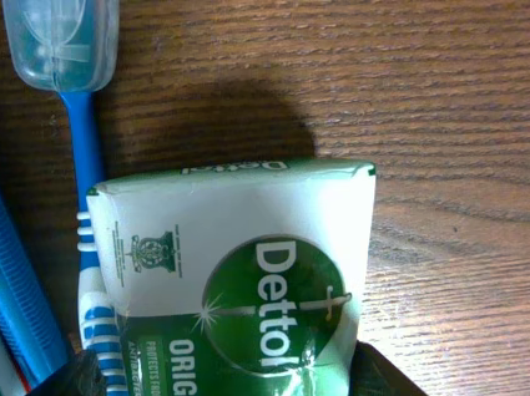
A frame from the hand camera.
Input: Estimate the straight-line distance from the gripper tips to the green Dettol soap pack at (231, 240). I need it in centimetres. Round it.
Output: 4 cm.
